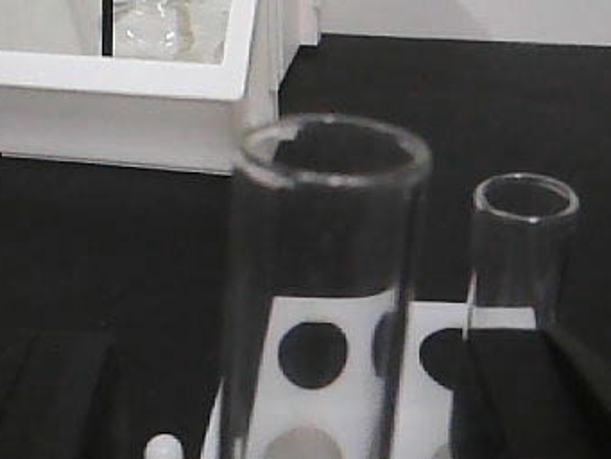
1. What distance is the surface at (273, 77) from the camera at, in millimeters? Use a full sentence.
The surface at (273, 77) sits 459 mm from the camera.
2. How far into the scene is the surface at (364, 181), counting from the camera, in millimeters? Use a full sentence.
Measured from the camera, the surface at (364, 181) is 91 mm away.
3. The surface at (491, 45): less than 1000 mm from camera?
yes
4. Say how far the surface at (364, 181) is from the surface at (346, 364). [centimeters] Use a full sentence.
Between the surface at (364, 181) and the surface at (346, 364), the distance is 2.3 cm.
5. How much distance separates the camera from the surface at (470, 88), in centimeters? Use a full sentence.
The camera is separated from the surface at (470, 88) by 53.8 cm.
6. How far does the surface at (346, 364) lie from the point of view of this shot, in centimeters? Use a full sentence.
The surface at (346, 364) is at a depth of 10.2 cm.
